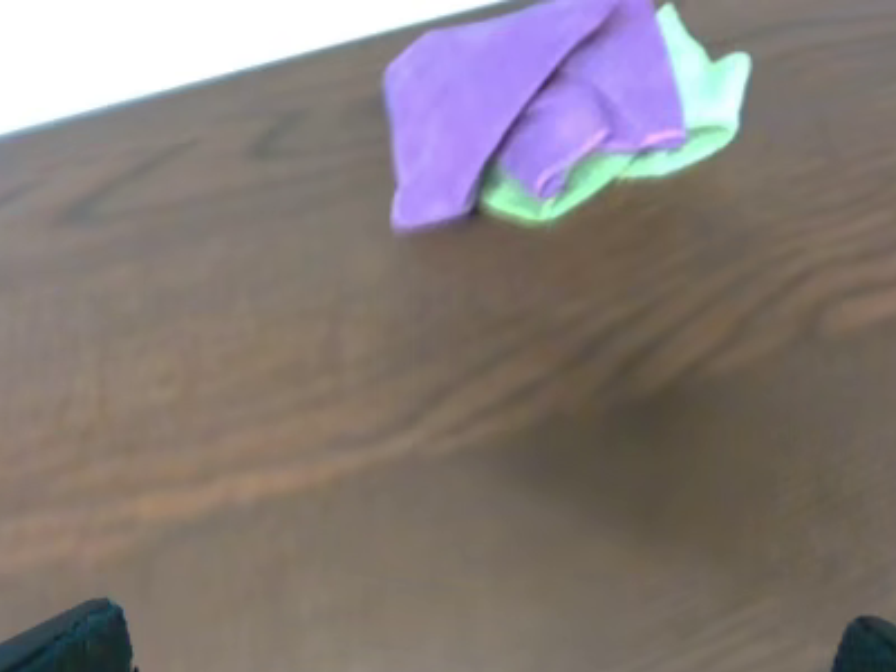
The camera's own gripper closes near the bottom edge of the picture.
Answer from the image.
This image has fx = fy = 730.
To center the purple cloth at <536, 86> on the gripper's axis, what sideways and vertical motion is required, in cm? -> Move 3.1 centimeters right and 6.2 centimeters up.
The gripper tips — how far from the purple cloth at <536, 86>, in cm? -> The purple cloth at <536, 86> is 38.8 centimeters away.
